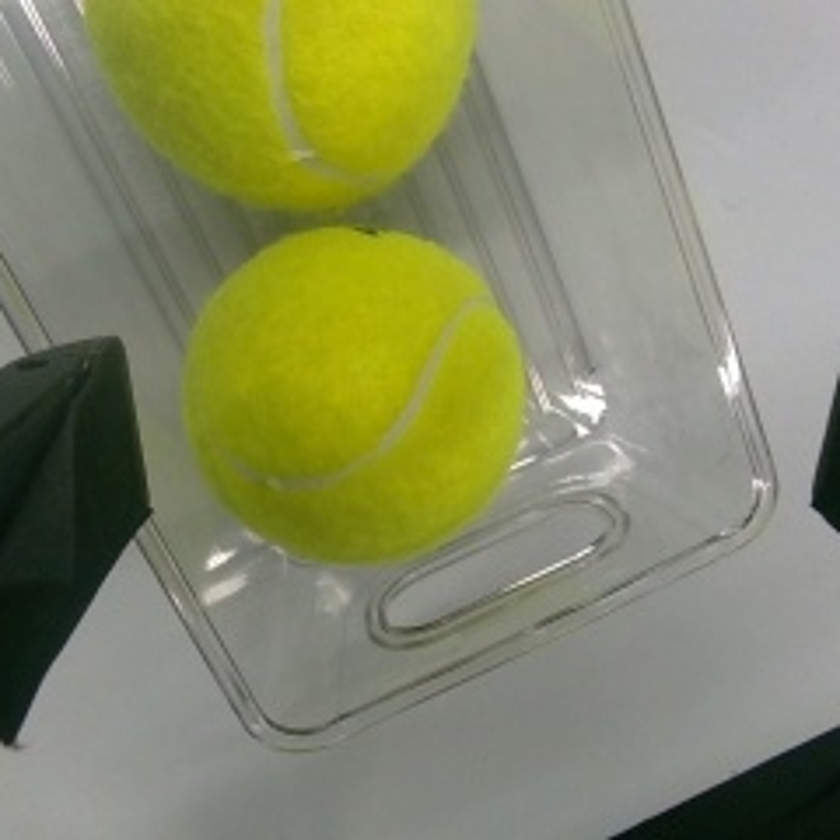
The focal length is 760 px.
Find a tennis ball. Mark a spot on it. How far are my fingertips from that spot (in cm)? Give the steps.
Where the fingertips would meet: pixel (481, 387), depth ≈ 10.8 cm
Tennis ball: pixel (351, 358), depth ≈ 12.8 cm
Forward = object depth - fingertip depth = 12.8 - 10.8 = 2.0 cm
Right of the fingertips ≈ -2.1 cm
Down from the fingertips ≈ -0.6 cm
Straight-line distance = √(forward² + right² + down²) = √(2.0² + (-2.1)² + (-0.6)²) = 3.0 cm
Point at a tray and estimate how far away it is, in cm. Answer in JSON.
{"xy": [106, 243], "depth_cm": 17.3}
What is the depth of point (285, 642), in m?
0.203
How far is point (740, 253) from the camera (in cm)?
19.9
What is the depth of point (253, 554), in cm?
19.7
